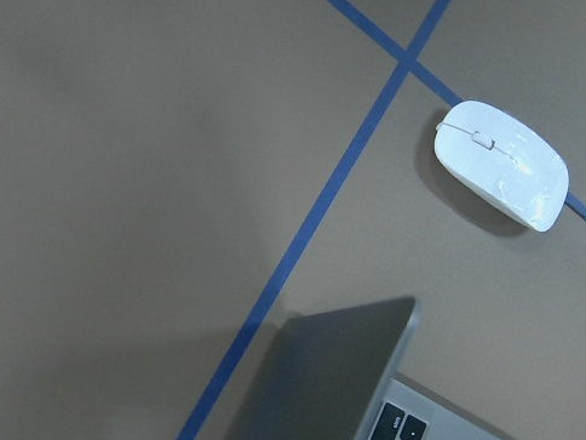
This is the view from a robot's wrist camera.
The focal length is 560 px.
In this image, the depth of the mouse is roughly 37 cm.
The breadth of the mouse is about 6 cm.
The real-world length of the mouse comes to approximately 10 cm.
